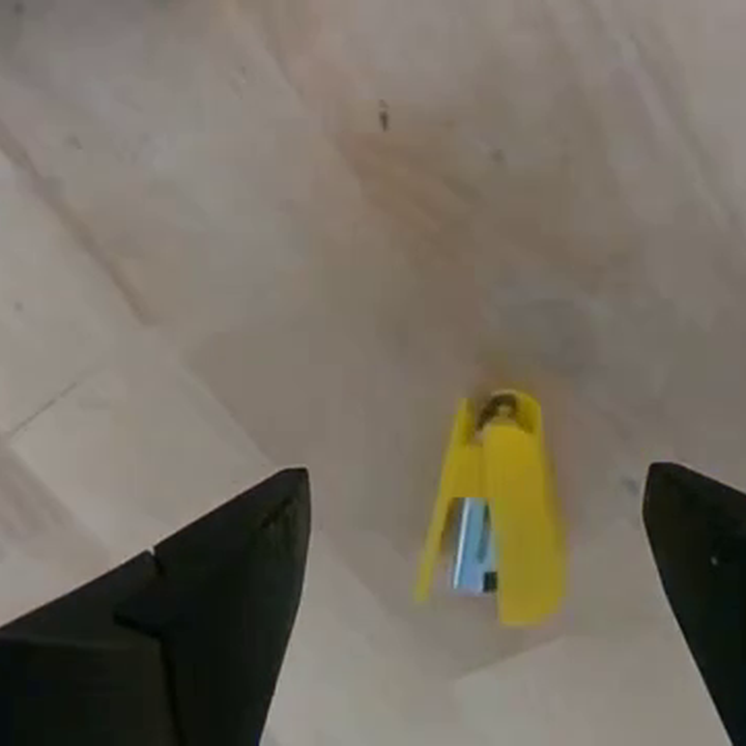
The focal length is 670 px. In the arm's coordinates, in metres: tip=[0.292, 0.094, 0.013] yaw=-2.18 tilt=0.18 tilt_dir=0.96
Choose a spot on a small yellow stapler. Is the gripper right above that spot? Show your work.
Small yellow stapler: pixel (496, 508)
Spot straight below the gripper: (476, 488)
Error right in the image ≈ 0.003 m
Error up in the image ≈ -0.003 m
Image right, in the arm's axes = (cos(yaw), sin(yaw)) = (cos(-2.18), sin(-2.18)) = (-0.572, -0.820)
Image up, in the arm's axes = (-sin(yaw), cos(yaw)) = (0.820, -0.572)
Move = error right × image right + error up × image up = 0.003 × (-0.572, -0.820) + (-0.003) × (0.820, -0.572) = (-0.004, -0.001) m
New position = tip + move = (0.292, 0.094) + (-0.004, -0.001) = (0.288, 0.093) m
Length of the move = √((-0.004)² + (-0.001)²) = 0.004 m
Lined up (within 0.02 m)? 0.004 < 0.02, so yes
